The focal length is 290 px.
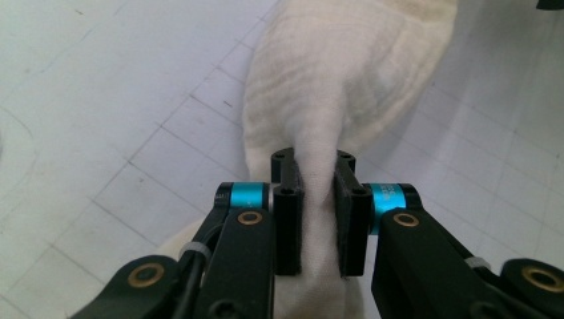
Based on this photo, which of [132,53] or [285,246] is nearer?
[285,246]

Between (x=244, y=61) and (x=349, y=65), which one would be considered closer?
(x=349, y=65)

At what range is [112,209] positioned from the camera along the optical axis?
0.365ft

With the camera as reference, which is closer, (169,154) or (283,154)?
(283,154)

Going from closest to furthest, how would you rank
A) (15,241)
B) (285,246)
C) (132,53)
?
(285,246) < (15,241) < (132,53)

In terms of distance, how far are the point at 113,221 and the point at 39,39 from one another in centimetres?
9.6

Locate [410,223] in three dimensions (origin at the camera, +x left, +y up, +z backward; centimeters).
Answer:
(-3.0, -1.5, -6.7)

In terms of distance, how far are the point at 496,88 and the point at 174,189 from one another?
0.18 metres

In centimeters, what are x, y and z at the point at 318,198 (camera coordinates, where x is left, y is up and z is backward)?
(-1.1, -1.2, -8.6)

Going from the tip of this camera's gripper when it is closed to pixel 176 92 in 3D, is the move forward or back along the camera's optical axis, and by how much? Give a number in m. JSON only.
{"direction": "forward", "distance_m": 0.019}

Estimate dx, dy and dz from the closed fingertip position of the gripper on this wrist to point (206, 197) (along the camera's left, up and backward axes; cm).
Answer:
(4.0, -0.8, -0.4)

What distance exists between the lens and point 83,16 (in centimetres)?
14.0

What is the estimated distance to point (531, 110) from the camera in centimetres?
15.8

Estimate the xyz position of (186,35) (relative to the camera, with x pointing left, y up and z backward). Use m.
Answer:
(0.048, 0.063, -0.144)

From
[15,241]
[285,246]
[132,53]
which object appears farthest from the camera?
[132,53]

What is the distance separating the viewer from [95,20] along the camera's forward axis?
14.0 cm

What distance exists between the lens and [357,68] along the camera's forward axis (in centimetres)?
9.6

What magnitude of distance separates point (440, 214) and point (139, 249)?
127 millimetres

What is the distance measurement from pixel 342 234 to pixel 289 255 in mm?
15

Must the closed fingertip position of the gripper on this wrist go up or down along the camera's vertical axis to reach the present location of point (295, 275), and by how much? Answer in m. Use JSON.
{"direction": "down", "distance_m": 0.025}

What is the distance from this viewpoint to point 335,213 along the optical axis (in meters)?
0.09

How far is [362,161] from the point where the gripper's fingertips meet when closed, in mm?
34

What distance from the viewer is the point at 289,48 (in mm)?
102

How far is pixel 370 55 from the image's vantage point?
0.323 feet

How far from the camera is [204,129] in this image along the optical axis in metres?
0.13

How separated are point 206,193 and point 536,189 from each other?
0.16 m
